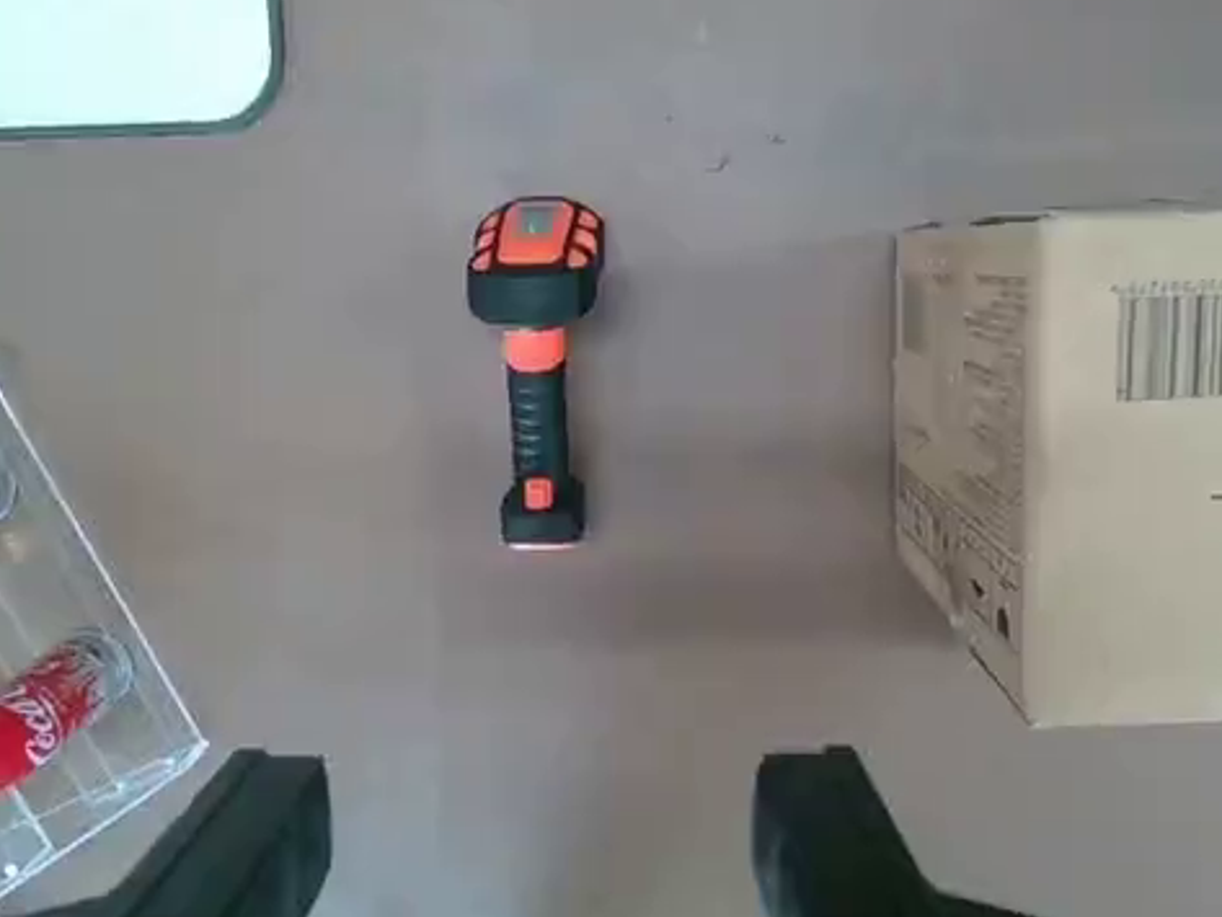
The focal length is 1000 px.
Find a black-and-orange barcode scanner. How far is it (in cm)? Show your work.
Position in the image: (538, 249)
Opposite edges: (516, 545), (540, 197)
Span in pixels = √((540 − 516)² + (545 − 197)²) = 349 px
Physical span ≈ 20.2 cm
Distance from the camera = focal length × physical span ÷ span in pixels = 1000 × 20.2 ÷ 349 = 57.9 cm
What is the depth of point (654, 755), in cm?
66.5
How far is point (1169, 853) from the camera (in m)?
0.67
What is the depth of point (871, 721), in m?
0.65
